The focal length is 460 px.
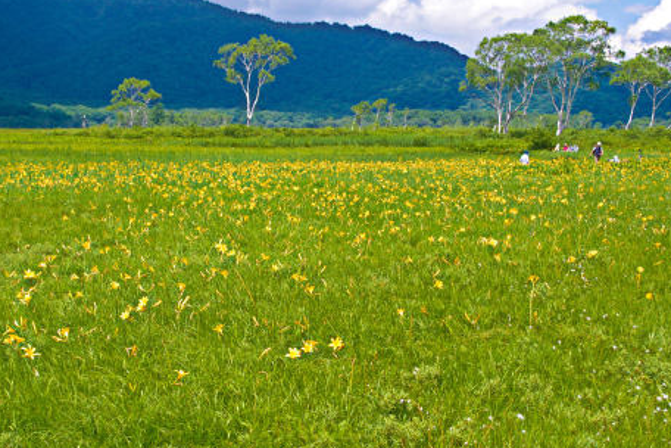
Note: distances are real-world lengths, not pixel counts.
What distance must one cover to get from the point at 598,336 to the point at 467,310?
118 centimetres

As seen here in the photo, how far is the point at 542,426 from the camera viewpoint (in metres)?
3.35

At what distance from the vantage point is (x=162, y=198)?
436 inches

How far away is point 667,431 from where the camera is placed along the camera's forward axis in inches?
129

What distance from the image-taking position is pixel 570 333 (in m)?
4.58

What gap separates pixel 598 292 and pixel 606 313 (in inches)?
19.1

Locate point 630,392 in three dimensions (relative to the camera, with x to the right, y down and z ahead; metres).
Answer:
(2.24, 1.28, 3.79)

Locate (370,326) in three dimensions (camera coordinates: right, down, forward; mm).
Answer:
(326, 1001, 4666)

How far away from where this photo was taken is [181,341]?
14.0ft

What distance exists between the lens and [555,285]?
5701mm

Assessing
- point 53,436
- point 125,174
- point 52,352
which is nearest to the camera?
point 53,436

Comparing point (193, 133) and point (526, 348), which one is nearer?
point (526, 348)

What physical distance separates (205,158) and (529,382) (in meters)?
29.0

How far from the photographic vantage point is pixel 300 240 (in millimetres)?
7460

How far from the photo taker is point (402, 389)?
3.76 m

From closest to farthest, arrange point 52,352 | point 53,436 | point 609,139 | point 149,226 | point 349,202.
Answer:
1. point 53,436
2. point 52,352
3. point 149,226
4. point 349,202
5. point 609,139

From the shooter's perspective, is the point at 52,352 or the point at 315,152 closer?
the point at 52,352

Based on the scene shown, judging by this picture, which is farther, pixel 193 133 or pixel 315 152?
pixel 193 133

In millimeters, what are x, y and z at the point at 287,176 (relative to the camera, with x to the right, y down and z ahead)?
(-1667, -1648, 15681)

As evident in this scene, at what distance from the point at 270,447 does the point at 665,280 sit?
16.9 ft

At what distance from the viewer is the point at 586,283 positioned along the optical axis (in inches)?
224

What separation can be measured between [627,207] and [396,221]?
211 inches

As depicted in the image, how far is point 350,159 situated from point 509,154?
1897 cm
